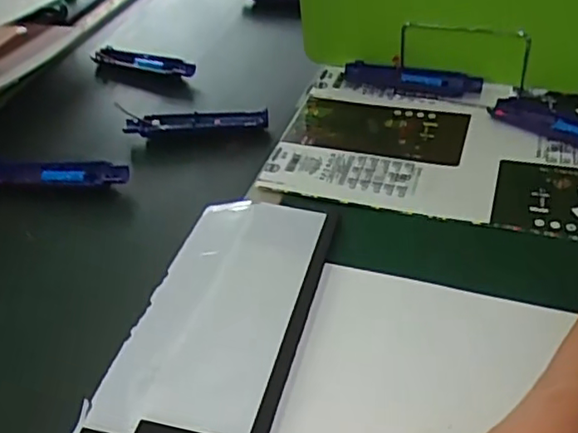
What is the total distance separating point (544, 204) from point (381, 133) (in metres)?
0.217

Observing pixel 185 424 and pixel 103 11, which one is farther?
pixel 103 11

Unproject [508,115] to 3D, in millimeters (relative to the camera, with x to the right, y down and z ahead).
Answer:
(255, -117, 719)

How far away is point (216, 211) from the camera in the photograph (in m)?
0.644

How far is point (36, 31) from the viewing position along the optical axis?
96.4 centimetres

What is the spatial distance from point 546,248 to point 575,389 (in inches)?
11.31

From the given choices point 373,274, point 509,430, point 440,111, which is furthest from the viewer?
point 440,111

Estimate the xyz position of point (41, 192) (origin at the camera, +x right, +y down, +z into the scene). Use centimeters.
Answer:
(-27.9, -2.8, 69.8)

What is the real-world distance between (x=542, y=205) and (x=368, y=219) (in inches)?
6.74

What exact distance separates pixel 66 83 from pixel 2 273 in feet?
1.263

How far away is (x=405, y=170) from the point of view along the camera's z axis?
67.1 cm

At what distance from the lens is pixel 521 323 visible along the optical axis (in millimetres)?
512

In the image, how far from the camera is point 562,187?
62.5 cm

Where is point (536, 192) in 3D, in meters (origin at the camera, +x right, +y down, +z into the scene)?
(0.251, -0.024, 0.626)

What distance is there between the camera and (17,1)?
972mm

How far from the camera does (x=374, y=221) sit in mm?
621

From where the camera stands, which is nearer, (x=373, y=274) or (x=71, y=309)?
(x=373, y=274)

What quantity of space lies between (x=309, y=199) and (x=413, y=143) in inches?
5.92

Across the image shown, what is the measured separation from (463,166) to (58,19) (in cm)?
76.1

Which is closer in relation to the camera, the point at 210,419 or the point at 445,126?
the point at 210,419

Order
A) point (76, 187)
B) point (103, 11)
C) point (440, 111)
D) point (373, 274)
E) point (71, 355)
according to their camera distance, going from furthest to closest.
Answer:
1. point (103, 11)
2. point (440, 111)
3. point (76, 187)
4. point (71, 355)
5. point (373, 274)

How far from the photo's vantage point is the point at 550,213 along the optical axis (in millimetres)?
595

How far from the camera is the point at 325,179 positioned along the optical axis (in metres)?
0.671
